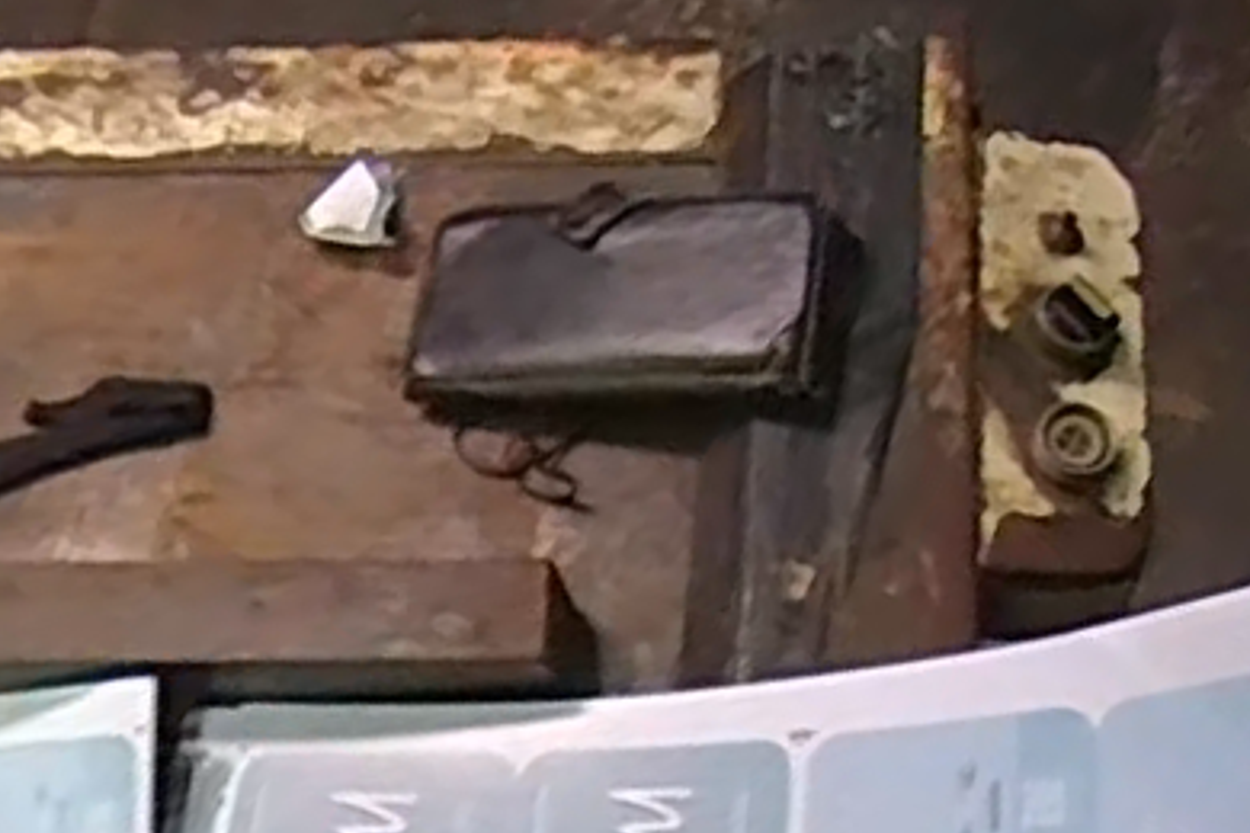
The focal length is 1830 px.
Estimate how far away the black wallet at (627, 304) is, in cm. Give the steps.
Opposite edges: (416, 306), (843, 298)
Real size ≈ 15.5 cm
Size in the image = sqrt((843 - 416)^2 + (306 - 298)^2) = 427 px
Distance from the camera = focal length * real size / size in the image = 1830 * 15.5 / 427 = 66.4 cm
